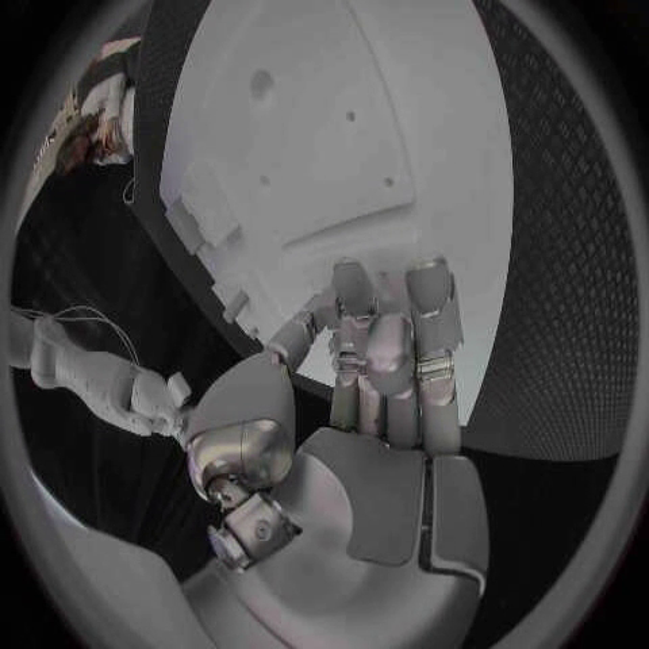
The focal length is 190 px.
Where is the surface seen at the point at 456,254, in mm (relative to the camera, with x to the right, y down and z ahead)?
(73, -31, 85)

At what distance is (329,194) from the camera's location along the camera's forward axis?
0.308 feet

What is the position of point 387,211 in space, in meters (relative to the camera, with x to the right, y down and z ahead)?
(0.034, -0.050, 0.091)

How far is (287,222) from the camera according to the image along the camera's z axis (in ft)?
0.40

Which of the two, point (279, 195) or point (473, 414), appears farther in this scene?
point (473, 414)

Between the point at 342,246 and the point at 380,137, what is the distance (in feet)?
0.20

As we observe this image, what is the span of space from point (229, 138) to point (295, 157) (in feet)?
0.21

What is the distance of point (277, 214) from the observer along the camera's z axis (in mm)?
122

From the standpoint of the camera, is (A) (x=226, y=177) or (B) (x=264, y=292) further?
(B) (x=264, y=292)

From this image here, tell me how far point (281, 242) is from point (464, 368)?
18.1cm

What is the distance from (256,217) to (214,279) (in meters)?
0.22

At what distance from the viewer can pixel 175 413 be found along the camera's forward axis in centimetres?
21.7

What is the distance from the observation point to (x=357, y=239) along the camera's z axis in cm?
11.2

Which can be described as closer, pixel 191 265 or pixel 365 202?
pixel 365 202

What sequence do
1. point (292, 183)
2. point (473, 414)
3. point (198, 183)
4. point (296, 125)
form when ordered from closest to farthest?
1. point (296, 125)
2. point (292, 183)
3. point (198, 183)
4. point (473, 414)

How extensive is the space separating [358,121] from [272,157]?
0.193 ft

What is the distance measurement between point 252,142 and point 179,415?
1.028ft

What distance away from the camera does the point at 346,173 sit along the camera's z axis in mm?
81

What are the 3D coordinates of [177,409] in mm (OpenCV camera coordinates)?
(-243, 113, 223)

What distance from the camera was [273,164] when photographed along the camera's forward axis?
0.10 meters

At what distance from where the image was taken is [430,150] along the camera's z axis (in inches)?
2.40

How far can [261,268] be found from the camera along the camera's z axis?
0.19m

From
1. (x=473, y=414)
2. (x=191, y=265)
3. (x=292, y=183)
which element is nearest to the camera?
(x=292, y=183)
